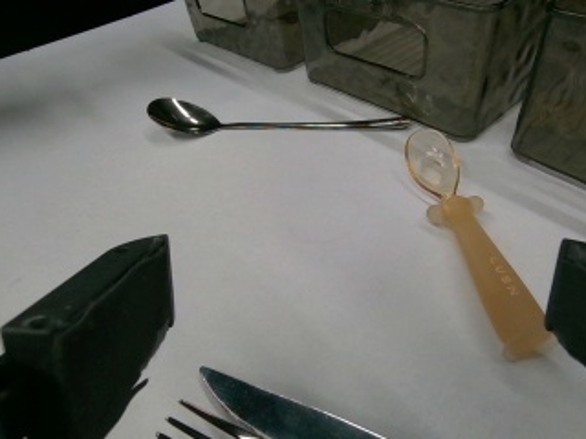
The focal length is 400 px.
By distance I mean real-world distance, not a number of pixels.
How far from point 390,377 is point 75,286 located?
0.11 m

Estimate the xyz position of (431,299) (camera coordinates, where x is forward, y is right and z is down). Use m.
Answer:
(0.163, 0.058, 0.033)

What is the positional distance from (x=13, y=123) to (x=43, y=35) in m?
0.22

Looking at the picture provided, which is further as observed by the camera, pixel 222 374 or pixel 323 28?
pixel 323 28

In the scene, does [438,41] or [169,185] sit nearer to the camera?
[438,41]

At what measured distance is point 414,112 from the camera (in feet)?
0.81

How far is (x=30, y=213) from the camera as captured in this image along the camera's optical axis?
25.8 centimetres

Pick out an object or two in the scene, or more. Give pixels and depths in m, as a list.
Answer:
- metal knife [282, 412]: 0.138 m

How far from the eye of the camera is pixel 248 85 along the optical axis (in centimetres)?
33.2

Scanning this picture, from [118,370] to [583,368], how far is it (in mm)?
149

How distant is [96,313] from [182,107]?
25.1 centimetres

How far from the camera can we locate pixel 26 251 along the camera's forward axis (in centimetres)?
23.2

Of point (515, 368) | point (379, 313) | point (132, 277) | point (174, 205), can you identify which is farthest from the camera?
point (174, 205)

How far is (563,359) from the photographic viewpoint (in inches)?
5.39

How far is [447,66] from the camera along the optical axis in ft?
0.69

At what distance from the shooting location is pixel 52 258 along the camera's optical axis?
224 mm

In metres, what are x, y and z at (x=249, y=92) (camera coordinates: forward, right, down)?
(0.323, -0.034, -0.102)

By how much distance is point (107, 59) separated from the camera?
427 millimetres
